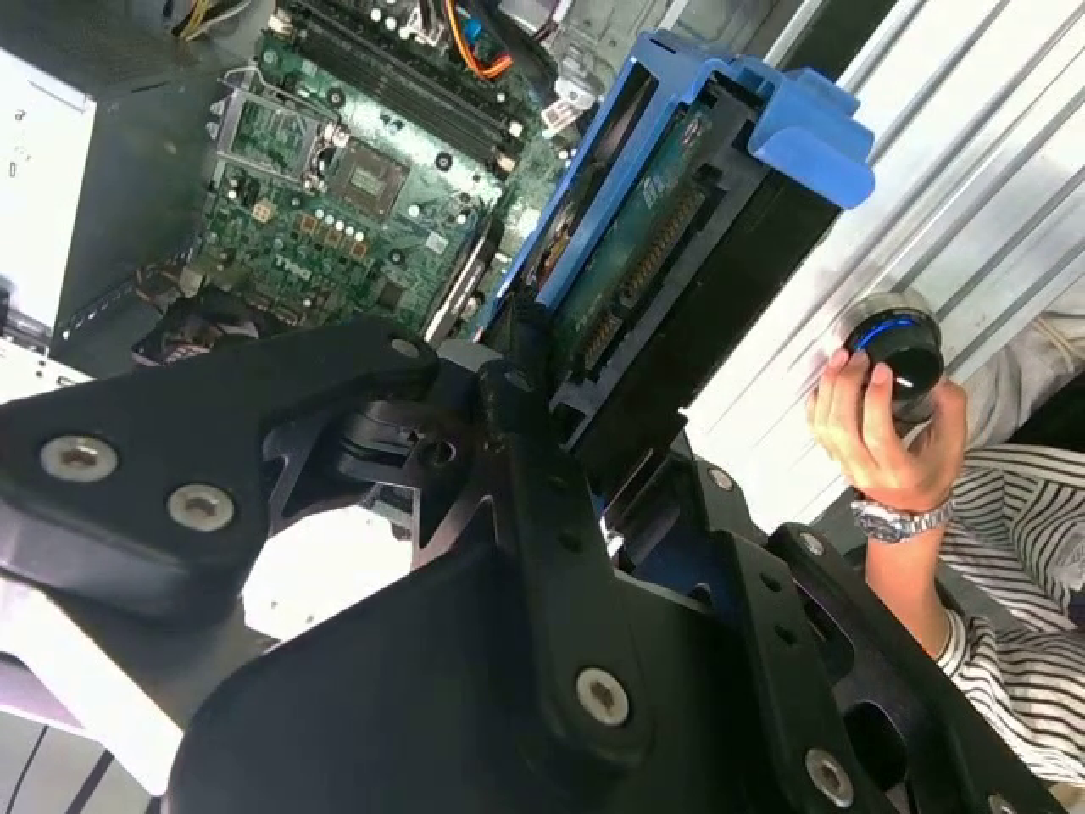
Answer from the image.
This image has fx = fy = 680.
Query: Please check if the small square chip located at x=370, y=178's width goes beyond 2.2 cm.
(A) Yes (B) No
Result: A
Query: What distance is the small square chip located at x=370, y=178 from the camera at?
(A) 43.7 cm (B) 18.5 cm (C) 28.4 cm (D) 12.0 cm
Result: A
